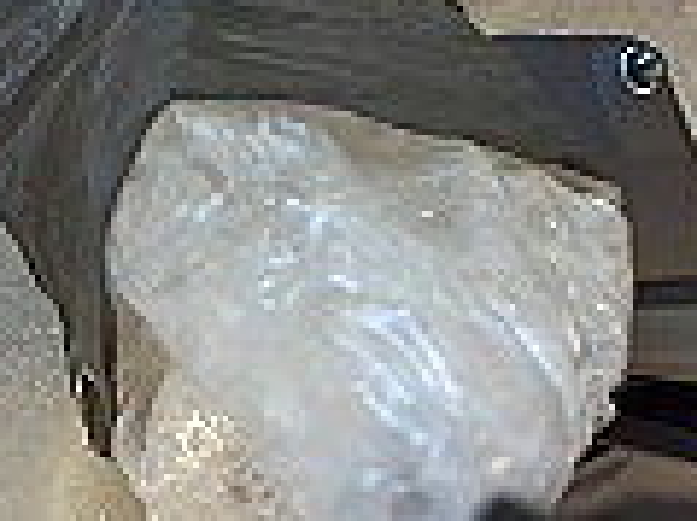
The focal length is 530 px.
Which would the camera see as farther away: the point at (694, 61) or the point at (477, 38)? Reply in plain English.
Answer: That would be the point at (694, 61).
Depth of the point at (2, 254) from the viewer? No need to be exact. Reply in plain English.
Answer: Roughly 61 centimeters.
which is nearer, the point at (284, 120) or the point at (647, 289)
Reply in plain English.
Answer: The point at (284, 120) is nearer.
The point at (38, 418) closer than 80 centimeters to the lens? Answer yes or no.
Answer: yes
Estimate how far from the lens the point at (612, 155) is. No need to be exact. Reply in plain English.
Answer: It's about 53 centimeters away.
